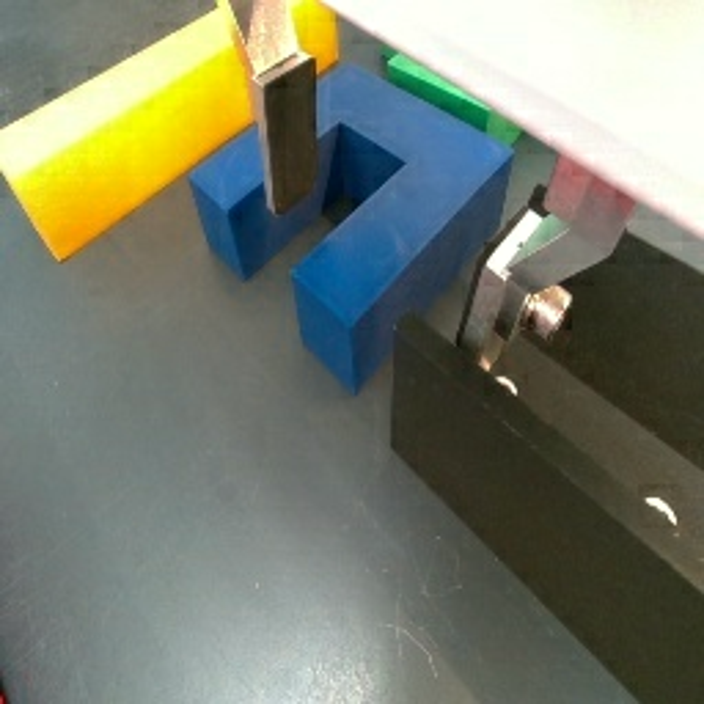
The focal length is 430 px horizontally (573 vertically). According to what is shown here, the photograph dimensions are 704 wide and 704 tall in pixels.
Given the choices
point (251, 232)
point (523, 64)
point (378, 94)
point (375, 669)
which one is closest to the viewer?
point (523, 64)

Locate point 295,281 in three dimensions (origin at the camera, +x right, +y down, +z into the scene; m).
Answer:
(-0.017, -0.020, 0.154)

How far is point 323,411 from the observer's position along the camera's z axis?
0.160 meters

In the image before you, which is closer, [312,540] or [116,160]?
[312,540]

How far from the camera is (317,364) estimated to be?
0.171 metres

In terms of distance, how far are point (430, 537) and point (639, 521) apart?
0.204ft

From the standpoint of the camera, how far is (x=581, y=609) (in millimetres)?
111

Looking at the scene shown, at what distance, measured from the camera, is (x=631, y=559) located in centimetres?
8.8

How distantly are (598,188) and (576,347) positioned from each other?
0.230ft

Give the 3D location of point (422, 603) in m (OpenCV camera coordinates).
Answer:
(0.023, 0.055, 0.127)

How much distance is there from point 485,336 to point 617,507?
0.157 ft

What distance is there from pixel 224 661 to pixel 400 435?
0.238ft

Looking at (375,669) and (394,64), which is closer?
(375,669)

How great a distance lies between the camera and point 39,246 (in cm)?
21.8

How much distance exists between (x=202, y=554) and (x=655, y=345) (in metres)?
0.155

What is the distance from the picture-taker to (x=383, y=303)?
0.150 meters

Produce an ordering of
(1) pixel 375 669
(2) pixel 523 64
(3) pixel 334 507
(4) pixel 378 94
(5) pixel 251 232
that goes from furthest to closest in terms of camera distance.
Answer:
(4) pixel 378 94, (5) pixel 251 232, (3) pixel 334 507, (1) pixel 375 669, (2) pixel 523 64

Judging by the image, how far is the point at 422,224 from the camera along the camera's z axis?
0.161 metres

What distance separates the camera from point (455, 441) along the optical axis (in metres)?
0.117

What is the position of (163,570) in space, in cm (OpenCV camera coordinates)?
(-5.7, 5.2, 13.6)

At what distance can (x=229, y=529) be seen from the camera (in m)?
0.141

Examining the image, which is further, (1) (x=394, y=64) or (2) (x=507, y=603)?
(1) (x=394, y=64)

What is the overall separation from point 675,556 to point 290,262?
160mm
